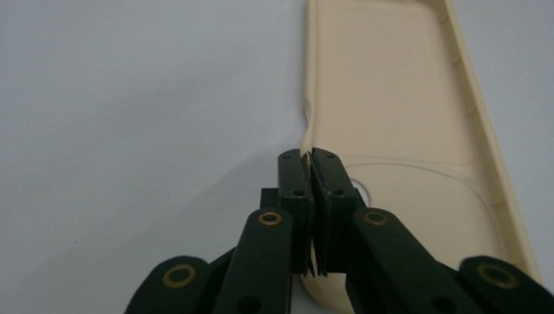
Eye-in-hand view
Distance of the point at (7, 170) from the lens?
It's roughly 4.3 inches from the lens.
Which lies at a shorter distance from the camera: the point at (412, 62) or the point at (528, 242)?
Should be the point at (528, 242).
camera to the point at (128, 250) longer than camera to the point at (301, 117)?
no
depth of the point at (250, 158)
It's 4.7 inches away.
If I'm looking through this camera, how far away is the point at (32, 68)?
5.1 inches from the camera.
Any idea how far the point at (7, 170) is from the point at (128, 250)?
It comes to 2.3 inches.
